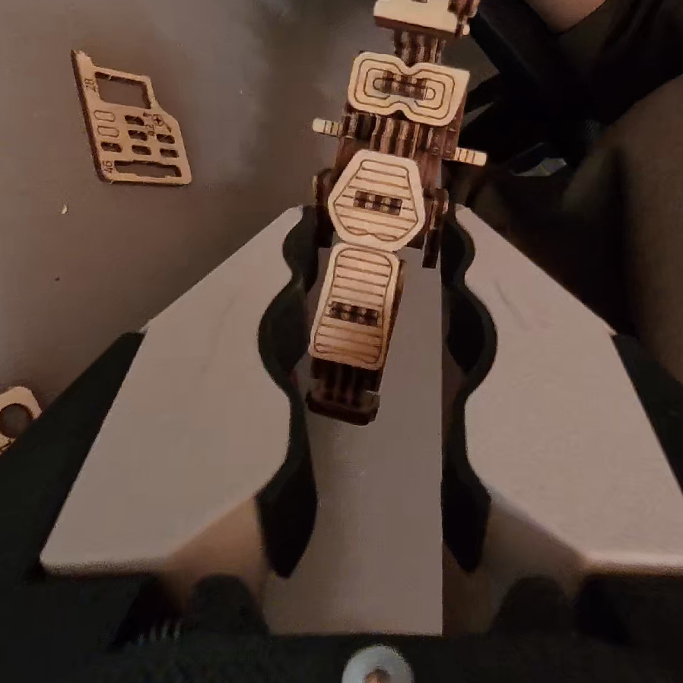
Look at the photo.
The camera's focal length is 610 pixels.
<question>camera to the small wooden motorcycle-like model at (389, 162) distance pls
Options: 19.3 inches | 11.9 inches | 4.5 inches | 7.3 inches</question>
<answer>4.5 inches</answer>
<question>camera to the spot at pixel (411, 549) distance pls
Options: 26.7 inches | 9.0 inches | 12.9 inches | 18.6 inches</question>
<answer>9.0 inches</answer>
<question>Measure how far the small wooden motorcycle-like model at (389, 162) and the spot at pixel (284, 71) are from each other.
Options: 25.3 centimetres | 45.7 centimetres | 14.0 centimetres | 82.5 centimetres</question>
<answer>14.0 centimetres</answer>
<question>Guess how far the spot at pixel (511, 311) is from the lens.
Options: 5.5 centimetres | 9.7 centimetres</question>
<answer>9.7 centimetres</answer>
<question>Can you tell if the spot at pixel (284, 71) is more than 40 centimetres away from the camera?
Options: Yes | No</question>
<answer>No</answer>
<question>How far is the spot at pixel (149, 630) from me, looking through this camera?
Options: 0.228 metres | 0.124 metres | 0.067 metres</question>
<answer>0.067 metres</answer>
